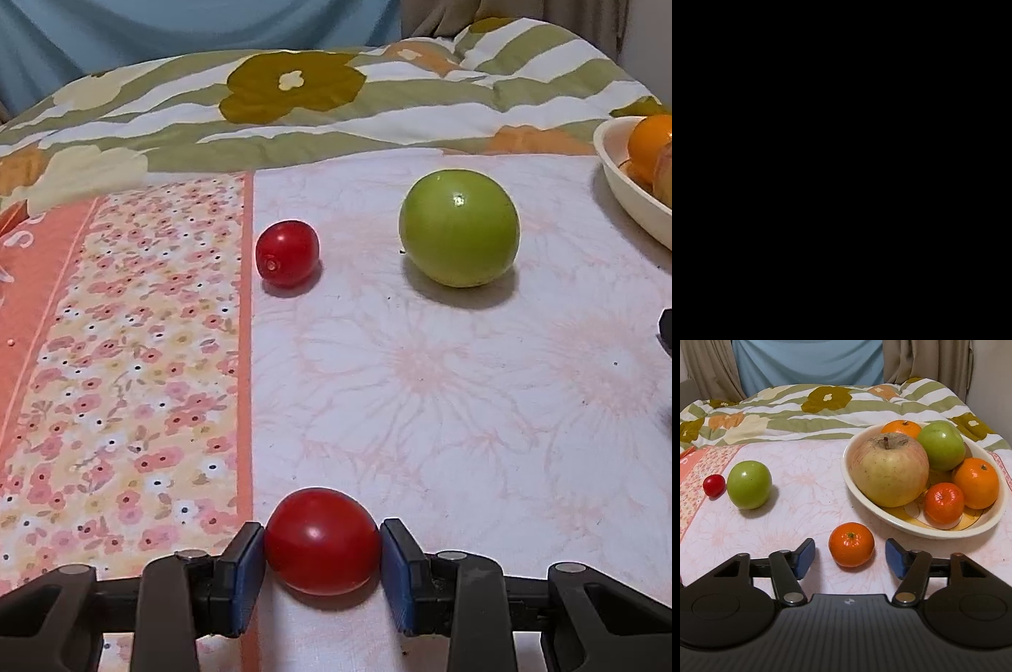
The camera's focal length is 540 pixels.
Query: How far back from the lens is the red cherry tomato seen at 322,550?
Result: about 13.1 cm
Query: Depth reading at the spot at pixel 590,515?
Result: about 16.3 cm
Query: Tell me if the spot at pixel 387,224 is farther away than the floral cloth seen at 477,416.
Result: yes
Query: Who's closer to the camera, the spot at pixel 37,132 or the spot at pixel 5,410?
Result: the spot at pixel 5,410
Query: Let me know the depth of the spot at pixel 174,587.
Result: about 8.7 cm
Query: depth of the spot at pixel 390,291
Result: about 25.2 cm
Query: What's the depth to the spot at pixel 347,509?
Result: about 14.0 cm
